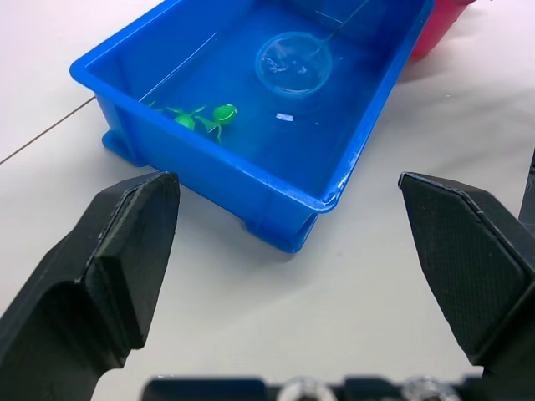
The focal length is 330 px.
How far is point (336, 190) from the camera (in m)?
0.19
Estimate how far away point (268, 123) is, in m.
0.29
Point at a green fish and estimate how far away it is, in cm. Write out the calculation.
Location: (223, 114)
Endpoints: (207, 131), (233, 106)
Apparent span = sqrt((233 - 207)^2 + (131 - 106)^2) = 36 px
True span ≈ 3.1 cm
Distance from the camera = focal length * true span / apparent span = 330 * 3.1 / 36 = 28.4 cm
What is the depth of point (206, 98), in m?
0.29
